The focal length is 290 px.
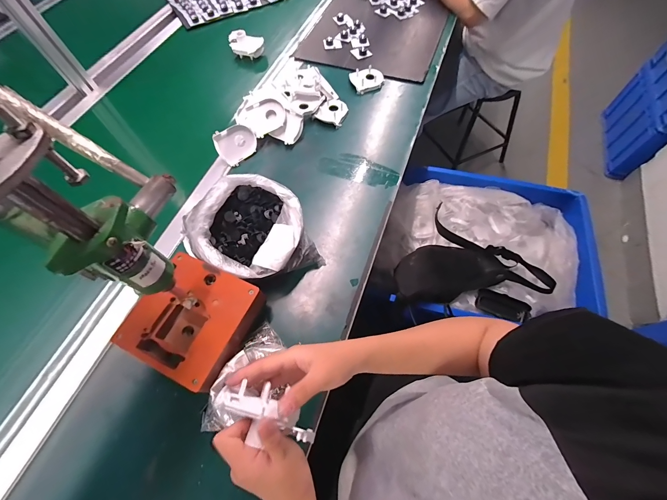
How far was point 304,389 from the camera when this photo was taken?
292 mm

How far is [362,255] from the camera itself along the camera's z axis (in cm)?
51.0

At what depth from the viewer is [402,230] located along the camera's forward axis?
0.736 meters

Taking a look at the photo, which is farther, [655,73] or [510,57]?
[655,73]

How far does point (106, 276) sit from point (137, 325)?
0.164m

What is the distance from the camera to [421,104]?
2.212ft

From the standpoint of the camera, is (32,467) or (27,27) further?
(27,27)

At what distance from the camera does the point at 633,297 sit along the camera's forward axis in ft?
3.693

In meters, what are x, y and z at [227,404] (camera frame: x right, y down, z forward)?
(-0.107, 0.156, 0.293)

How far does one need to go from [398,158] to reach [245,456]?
1.838 ft

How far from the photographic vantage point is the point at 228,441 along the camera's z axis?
0.892 feet

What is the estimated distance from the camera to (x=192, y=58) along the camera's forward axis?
867 mm

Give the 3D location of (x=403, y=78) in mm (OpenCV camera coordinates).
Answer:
(173, -427, 721)

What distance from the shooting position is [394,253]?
2.440 feet

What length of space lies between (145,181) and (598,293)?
0.850 meters

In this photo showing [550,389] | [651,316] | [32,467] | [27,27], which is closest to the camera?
[550,389]

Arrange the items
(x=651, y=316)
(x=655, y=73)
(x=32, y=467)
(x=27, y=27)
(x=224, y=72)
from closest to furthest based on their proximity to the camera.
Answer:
(x=32, y=467) < (x=27, y=27) < (x=224, y=72) < (x=651, y=316) < (x=655, y=73)

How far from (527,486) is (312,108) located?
27.19 inches

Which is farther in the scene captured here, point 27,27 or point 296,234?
point 27,27

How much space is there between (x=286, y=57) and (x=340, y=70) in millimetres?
176

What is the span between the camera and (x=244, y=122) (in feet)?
2.042

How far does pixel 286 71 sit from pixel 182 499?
0.869 metres

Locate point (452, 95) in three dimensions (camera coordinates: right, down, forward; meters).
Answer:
(0.434, -0.562, 1.055)
